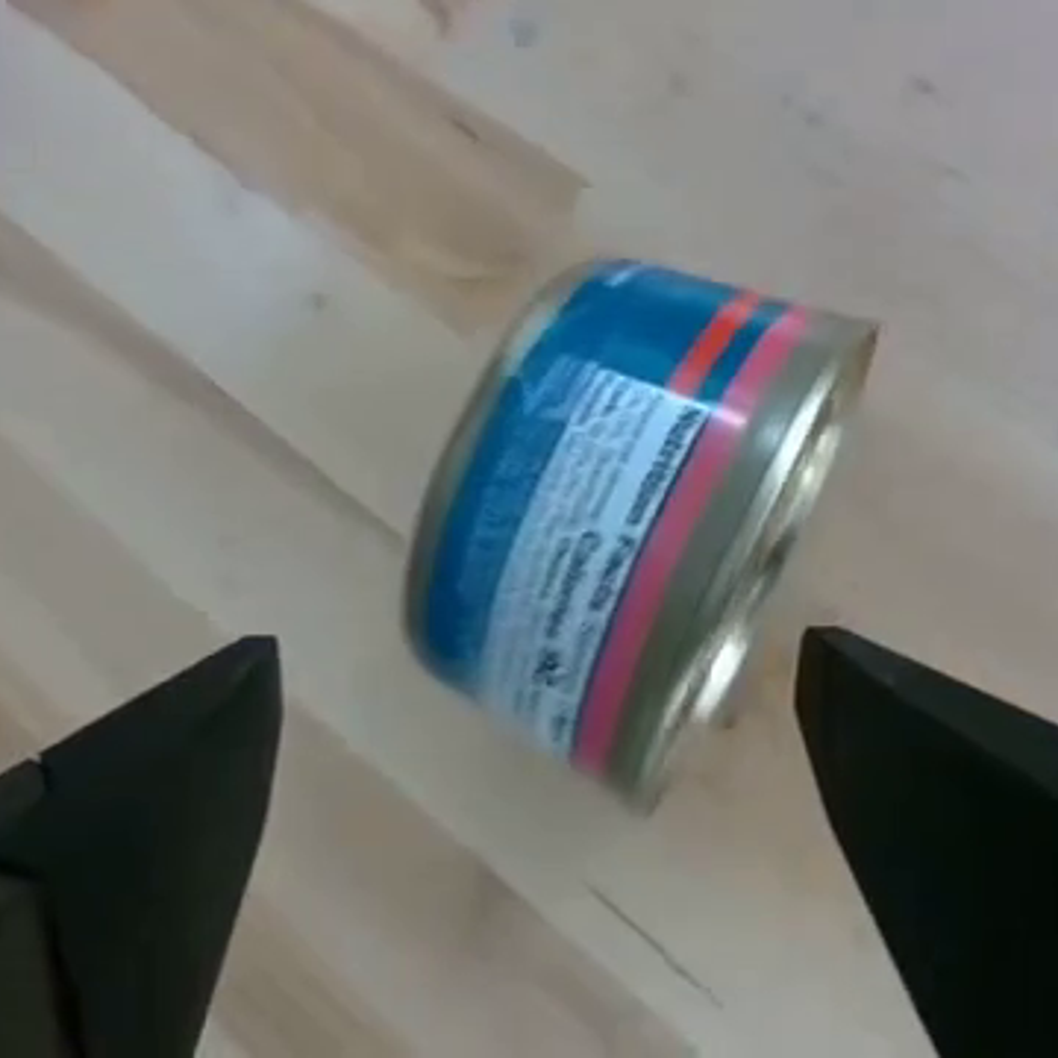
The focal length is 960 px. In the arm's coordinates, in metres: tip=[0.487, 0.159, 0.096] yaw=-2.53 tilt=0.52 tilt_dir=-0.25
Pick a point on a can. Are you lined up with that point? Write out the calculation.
Can: pixel (636, 459)
Where the gripper would land: (594, 668)
Gap right in the image ≈ 0.006 m
Gap up in the image ≈ 0.026 m
Image right, in the arm's axes = (cos(yaw), sin(yaw)) = (cos(-2.53), sin(-2.53)) = (-0.819, -0.574)
Image up, in the arm's axes = (-sin(yaw), cos(yaw)) = (0.574, -0.819)
Move = gap right · image right + gap up · image up = 0.006 · (-0.819, -0.574) + 0.026 · (0.574, -0.819) = (0.010, -0.025) m
Target = tip + move = (0.487, 0.159) + (0.010, -0.025) = (0.497, 0.134) m
Distance to move = √(0.010² + (-0.025)²) = 0.027 m
Lined up (within 0.02 m)? 0.027 ≥ 0.02, so no
